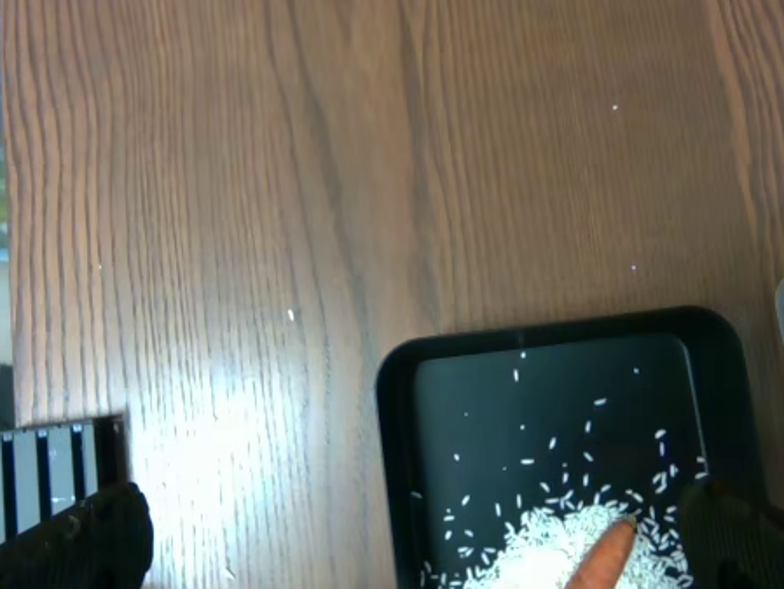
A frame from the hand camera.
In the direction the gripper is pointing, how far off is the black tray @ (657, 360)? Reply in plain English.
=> The black tray: 20.6 cm.
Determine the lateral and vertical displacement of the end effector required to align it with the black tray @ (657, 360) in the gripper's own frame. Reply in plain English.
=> Move 14.0 cm right and 9.5 cm down.
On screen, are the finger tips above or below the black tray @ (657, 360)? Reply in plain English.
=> In the picture, the finger tips are below the black tray @ (657, 360).
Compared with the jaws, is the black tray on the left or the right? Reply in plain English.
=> Right for the black tray.
